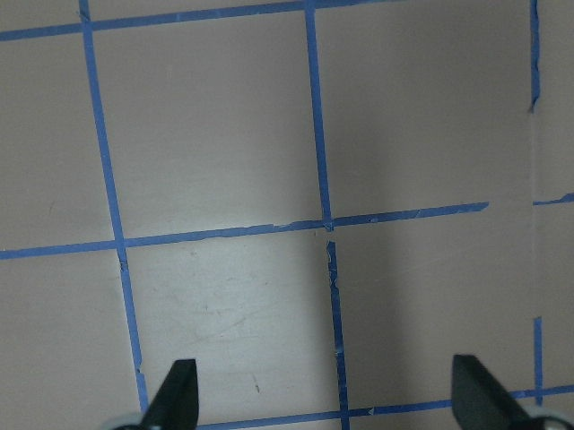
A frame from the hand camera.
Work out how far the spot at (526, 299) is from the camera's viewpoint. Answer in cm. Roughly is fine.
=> 50 centimetres
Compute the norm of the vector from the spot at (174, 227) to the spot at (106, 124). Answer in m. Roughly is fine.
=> 0.14 metres
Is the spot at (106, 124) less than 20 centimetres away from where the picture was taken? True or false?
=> false
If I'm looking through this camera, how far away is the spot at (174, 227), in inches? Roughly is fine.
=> 19 inches
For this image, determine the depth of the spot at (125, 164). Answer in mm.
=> 468 millimetres
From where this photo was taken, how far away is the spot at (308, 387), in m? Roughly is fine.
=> 0.51 metres
